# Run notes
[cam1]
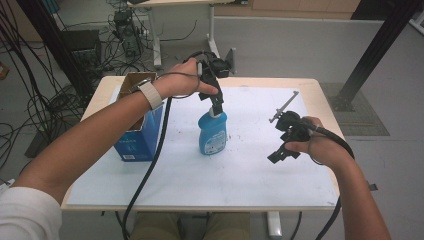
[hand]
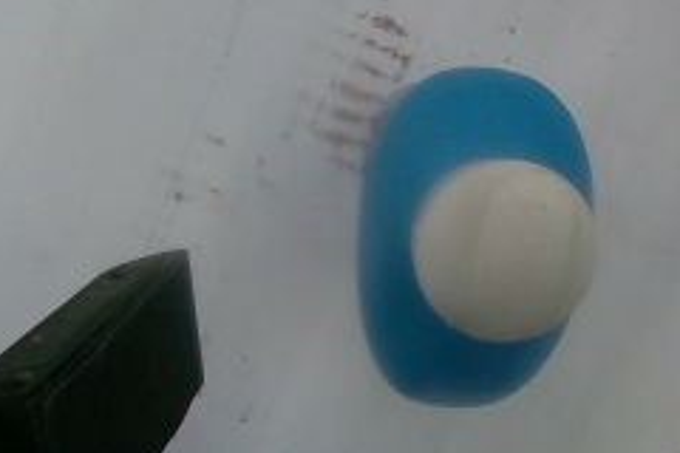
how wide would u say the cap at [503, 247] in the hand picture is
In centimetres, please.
3.1
